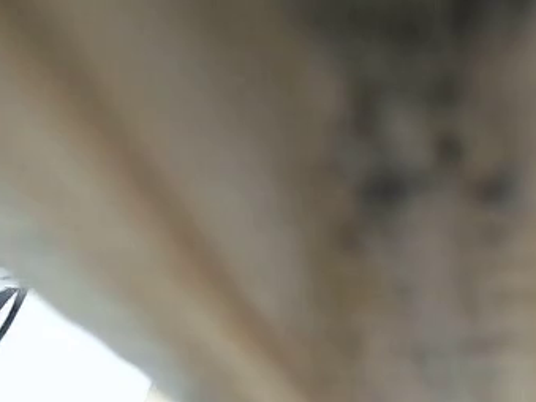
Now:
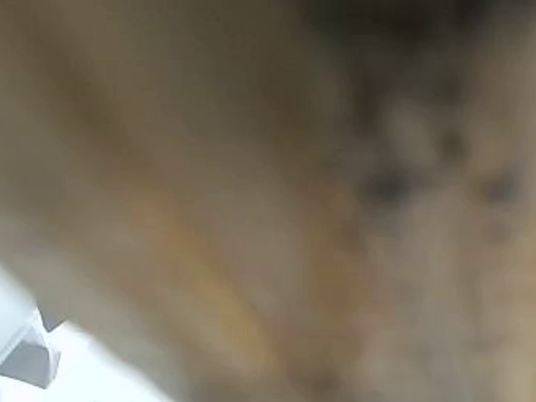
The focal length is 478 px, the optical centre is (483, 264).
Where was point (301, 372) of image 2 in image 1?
moved
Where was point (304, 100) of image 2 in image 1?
moved
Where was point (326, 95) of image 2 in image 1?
moved
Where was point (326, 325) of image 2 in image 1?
moved
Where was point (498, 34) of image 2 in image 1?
moved
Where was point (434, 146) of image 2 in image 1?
moved
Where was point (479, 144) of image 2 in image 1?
moved
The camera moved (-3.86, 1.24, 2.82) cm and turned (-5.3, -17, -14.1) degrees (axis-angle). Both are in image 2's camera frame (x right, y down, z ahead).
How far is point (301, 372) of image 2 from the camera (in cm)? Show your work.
Same point in image 1: it moved, so can't triangulate
Estimated depth ~ 5.0 cm
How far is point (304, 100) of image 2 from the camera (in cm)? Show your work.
Same point in image 1: it moved, so can't triangulate
Estimated depth ~ 3.5 cm
